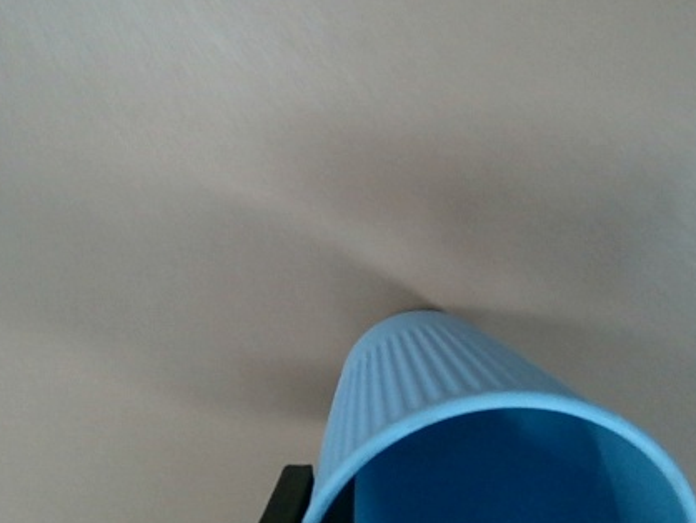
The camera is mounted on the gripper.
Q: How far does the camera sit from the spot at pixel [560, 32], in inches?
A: Around 8.4 in.
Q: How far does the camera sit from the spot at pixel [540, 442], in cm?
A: Estimated at 21.2 cm.
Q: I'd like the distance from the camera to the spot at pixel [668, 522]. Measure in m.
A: Somewhere near 0.137 m.
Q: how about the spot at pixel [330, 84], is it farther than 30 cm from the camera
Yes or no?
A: no
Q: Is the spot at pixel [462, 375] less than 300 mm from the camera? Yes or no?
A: yes
